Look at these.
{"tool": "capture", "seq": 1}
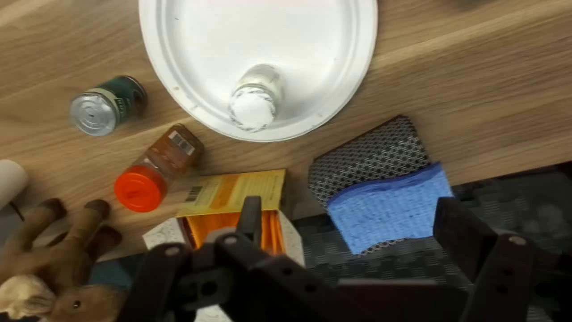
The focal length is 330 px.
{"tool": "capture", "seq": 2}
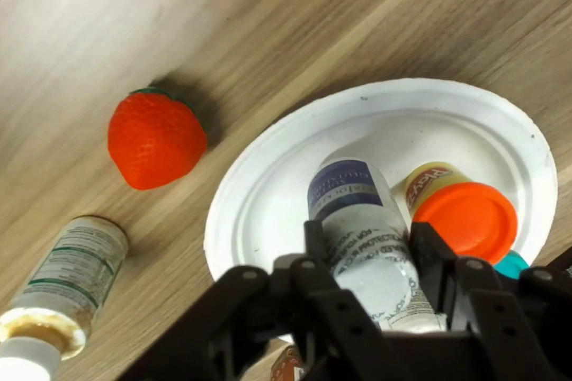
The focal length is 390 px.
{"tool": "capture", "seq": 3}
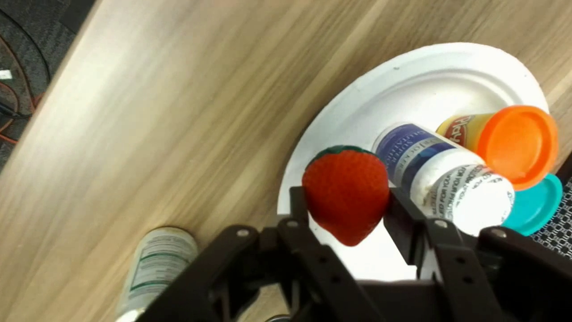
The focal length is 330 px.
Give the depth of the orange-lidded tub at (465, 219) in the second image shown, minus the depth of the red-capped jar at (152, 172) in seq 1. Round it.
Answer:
-0.11 m.
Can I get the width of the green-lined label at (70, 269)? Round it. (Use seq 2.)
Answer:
0.04 m.
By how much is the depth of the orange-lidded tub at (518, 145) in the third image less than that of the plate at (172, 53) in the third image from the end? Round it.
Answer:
0.13 m.
